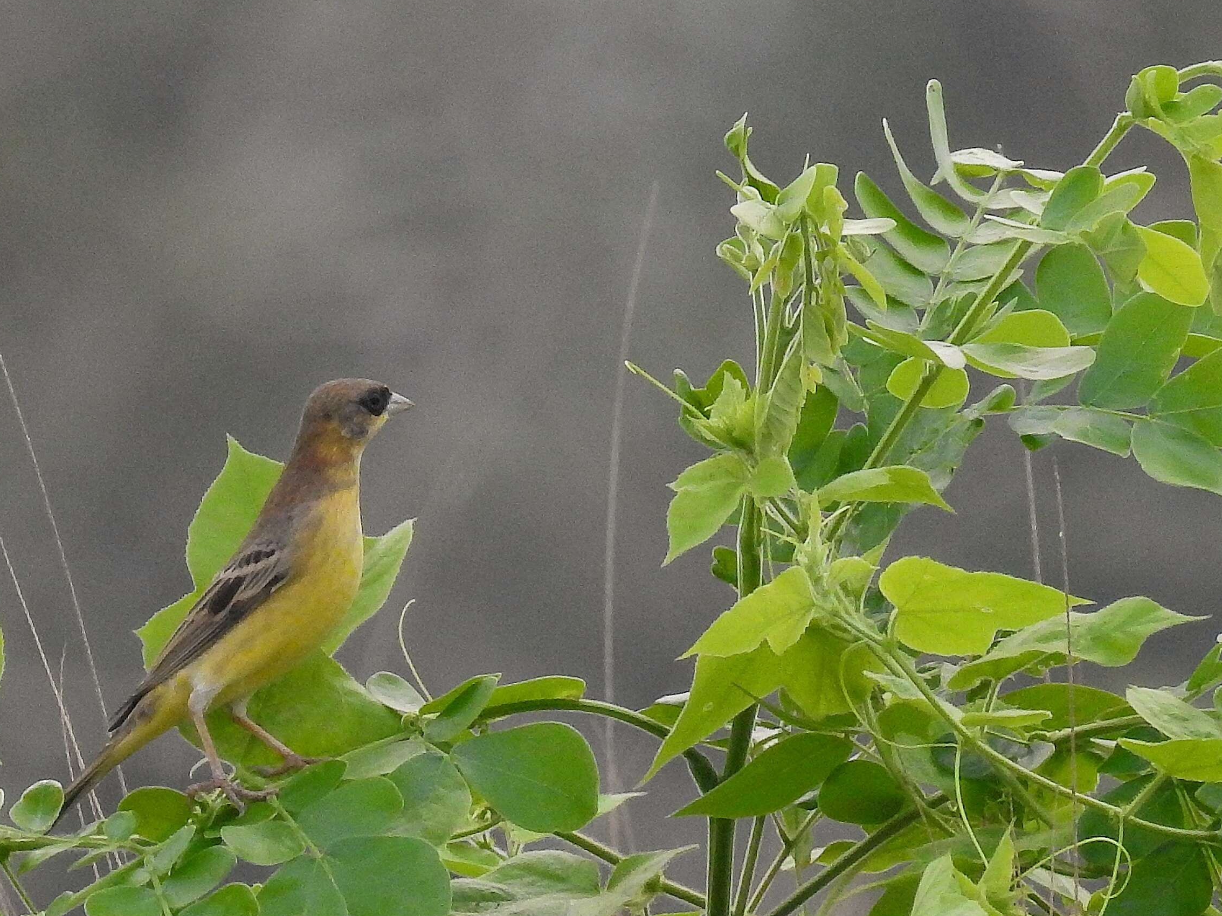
- I'd like to know the distance between the spot at 253,608 and the bird at pixel 261,591. (in inches)
= 0.3
- Range to the bird (inches)?
= 40.9
- What depth does the camera see the spot at 269,568 at (inches)?
= 40.9
- Estimate the true distance between the spot at 269,568 and the spot at 1141,332. (in inches)
= 10.9
- depth of the spot at 253,608
(in inches)
= 41.1
